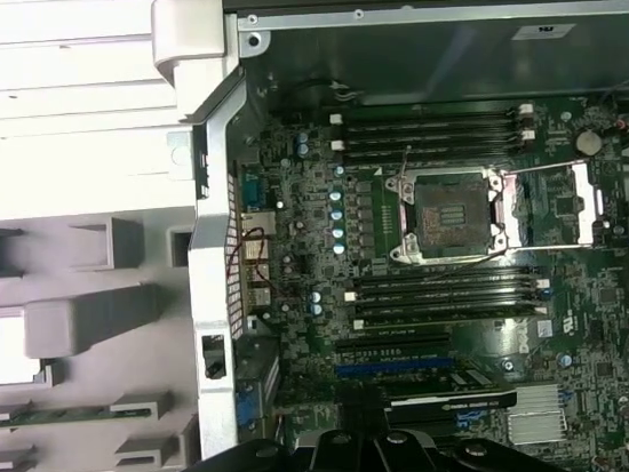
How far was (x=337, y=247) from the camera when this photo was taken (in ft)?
1.150

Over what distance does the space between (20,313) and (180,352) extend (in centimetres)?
12.8

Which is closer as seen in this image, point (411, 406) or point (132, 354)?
point (411, 406)

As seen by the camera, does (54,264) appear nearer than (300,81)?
No

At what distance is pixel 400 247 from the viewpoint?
1.162 ft

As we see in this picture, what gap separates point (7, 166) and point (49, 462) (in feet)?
0.799

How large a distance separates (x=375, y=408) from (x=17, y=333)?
32.9 centimetres

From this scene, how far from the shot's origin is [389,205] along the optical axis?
358mm

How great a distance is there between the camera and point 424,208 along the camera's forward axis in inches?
13.93

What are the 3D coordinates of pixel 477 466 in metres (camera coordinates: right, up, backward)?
(0.038, -0.053, -0.102)

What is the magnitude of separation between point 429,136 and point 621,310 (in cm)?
20.9

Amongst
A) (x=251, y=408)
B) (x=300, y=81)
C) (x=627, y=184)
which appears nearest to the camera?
(x=251, y=408)

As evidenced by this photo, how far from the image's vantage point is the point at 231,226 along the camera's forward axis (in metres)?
0.231

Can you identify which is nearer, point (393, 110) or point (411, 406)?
point (411, 406)

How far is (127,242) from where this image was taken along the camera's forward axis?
35.7cm

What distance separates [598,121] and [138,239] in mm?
386

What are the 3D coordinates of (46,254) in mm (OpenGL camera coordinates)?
(-217, -15, -374)

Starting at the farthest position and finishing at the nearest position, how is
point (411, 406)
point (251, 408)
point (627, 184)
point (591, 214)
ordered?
point (627, 184) > point (591, 214) > point (411, 406) > point (251, 408)

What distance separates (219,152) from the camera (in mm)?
224

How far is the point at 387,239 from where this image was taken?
14.06 inches

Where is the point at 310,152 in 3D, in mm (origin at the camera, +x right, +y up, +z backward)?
(-3, 66, -361)

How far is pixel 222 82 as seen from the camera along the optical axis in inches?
8.41

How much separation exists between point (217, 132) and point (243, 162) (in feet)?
0.362
